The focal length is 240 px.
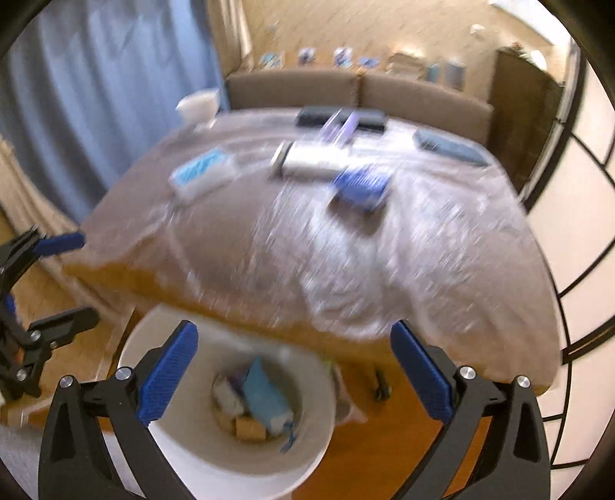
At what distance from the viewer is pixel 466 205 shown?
24.0 centimetres

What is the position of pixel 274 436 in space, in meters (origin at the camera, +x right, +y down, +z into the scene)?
(-0.042, 0.326, 0.347)

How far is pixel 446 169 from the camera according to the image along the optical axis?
0.283 metres

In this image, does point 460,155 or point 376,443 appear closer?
point 460,155

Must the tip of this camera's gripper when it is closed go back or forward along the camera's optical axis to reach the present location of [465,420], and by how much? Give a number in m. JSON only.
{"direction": "back", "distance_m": 0.086}

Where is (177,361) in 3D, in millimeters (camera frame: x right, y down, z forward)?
(-47, 40, 78)

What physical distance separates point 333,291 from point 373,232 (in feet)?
0.249

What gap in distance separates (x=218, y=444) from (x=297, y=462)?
19.0 cm

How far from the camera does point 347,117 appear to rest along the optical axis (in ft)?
1.155

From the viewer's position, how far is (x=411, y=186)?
0.852 feet

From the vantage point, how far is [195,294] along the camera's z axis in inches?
7.82

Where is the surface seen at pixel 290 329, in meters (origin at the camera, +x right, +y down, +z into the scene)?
(-0.005, 0.053, 0.176)

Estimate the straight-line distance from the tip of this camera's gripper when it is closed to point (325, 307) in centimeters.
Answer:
5.8

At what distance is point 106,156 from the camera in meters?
0.660

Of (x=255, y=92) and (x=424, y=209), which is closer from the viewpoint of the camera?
(x=424, y=209)

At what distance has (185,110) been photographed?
0.351 meters

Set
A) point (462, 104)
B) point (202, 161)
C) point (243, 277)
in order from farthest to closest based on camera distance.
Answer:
point (462, 104), point (202, 161), point (243, 277)

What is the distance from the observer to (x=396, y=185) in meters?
0.261

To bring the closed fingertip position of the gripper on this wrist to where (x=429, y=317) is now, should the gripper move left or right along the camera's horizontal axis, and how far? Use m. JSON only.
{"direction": "right", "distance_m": 0.107}

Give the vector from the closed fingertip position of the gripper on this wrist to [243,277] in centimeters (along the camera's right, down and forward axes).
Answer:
(-4.8, -2.1, 7.5)

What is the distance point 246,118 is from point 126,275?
0.375m

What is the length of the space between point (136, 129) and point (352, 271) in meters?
1.137

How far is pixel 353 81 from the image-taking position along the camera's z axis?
114.3 cm

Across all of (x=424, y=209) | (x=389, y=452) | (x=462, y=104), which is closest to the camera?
(x=424, y=209)

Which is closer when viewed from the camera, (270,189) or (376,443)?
(270,189)

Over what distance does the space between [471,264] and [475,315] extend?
2.22 inches

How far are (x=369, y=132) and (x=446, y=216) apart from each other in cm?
20.6
